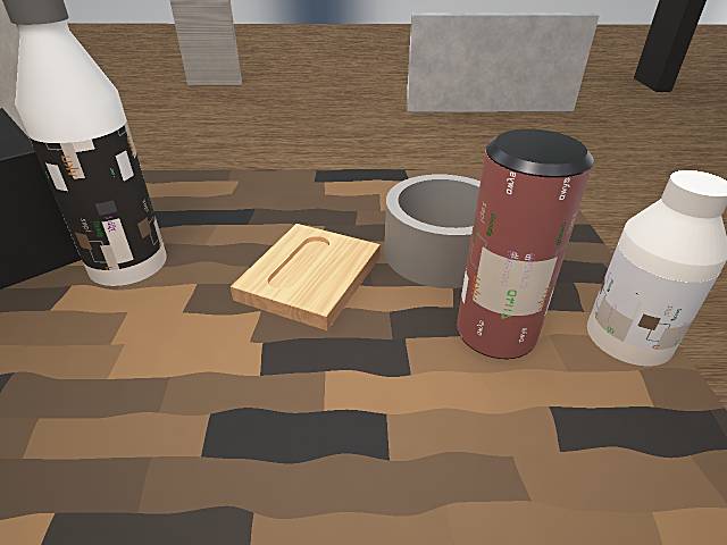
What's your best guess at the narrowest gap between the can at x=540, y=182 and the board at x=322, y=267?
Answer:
~3 inches
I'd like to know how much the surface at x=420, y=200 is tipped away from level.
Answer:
~90 degrees
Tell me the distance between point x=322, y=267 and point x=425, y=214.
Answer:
~4 inches
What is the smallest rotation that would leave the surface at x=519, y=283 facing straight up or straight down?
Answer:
~90 degrees
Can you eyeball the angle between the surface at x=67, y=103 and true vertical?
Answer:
~24 degrees
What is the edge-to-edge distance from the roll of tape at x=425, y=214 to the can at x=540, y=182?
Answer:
~1 inch
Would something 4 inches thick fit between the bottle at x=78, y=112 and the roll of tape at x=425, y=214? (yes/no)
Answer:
Yes
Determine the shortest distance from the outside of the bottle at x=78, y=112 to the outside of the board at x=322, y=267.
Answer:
~3 inches
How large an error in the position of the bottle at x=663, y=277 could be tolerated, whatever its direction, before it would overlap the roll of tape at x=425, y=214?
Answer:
~3 inches
